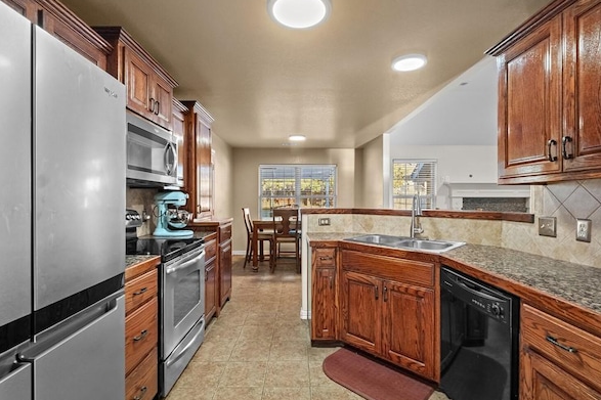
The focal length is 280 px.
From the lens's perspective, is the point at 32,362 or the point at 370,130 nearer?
the point at 32,362

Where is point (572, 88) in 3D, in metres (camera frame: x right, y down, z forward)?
(1.22, -0.50, 1.26)

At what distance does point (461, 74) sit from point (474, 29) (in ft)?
2.50

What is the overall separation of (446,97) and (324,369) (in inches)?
163

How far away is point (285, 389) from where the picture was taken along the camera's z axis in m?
1.85

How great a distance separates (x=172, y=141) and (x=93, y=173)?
1.36 m

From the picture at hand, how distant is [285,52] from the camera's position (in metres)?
2.15

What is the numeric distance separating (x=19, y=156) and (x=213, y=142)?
14.4 ft

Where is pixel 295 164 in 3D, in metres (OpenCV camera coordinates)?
(-0.12, -0.84, 6.61)

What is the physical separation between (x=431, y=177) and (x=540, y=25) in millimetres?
5700

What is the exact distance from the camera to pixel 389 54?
2.20 m

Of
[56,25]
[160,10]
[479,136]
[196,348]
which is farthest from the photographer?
[479,136]

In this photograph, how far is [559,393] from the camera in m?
0.98

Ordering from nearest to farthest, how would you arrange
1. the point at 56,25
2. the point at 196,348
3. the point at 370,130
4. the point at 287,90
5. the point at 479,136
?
1. the point at 56,25
2. the point at 196,348
3. the point at 287,90
4. the point at 370,130
5. the point at 479,136

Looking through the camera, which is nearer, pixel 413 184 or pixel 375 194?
pixel 375 194

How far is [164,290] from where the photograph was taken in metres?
1.74

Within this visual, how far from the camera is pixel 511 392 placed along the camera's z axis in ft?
3.94

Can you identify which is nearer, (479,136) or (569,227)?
(569,227)

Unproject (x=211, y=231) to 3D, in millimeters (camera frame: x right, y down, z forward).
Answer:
(-909, 323, 2894)

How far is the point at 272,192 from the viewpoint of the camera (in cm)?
663

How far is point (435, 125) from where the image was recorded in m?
5.68

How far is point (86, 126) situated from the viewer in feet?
3.29

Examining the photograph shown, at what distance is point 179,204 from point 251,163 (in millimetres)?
4102
